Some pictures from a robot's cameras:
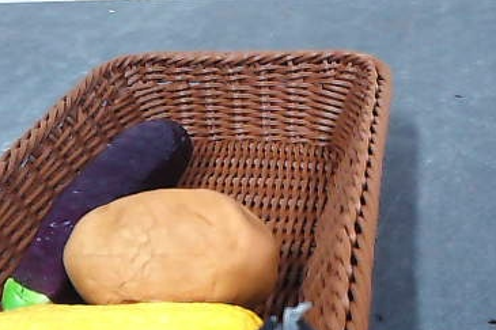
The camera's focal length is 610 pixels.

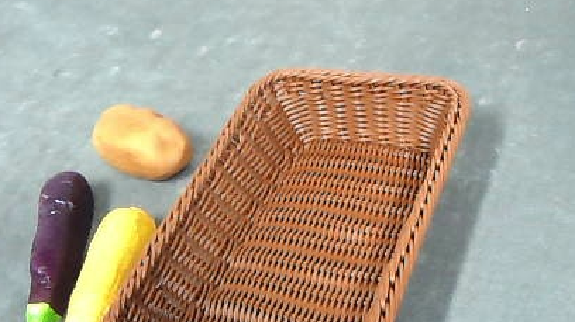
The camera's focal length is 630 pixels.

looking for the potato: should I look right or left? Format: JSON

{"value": "left"}

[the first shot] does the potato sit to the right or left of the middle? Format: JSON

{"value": "left"}

